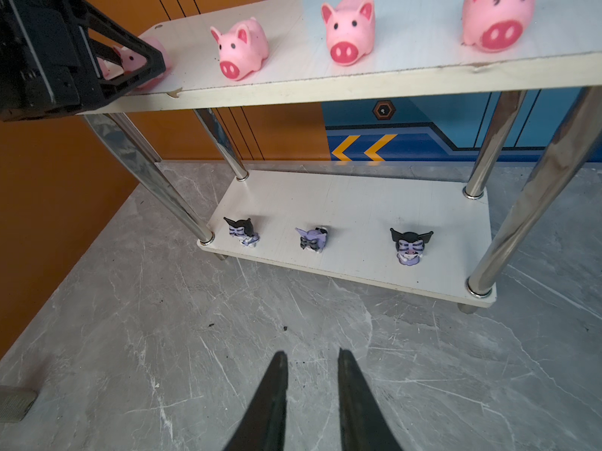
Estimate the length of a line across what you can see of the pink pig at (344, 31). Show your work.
Real size ≈ 3.0 cm
Opposite edges: (326, 35), (374, 27)
Size in pixels = √((374 − 326)² + (35 − 27)²) = 49 px
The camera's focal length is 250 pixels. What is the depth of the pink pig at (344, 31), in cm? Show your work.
Depth = focal length × real size / size in pixels = 250 × 3.0 / 49 = 15.3 cm
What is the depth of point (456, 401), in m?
0.33
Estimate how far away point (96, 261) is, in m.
0.63
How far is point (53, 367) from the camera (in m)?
0.49
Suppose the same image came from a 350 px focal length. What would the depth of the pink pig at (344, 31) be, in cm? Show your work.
Depth = focal length × real size / size in pixels = 350 × 3.0 / 49 = 21.4 cm
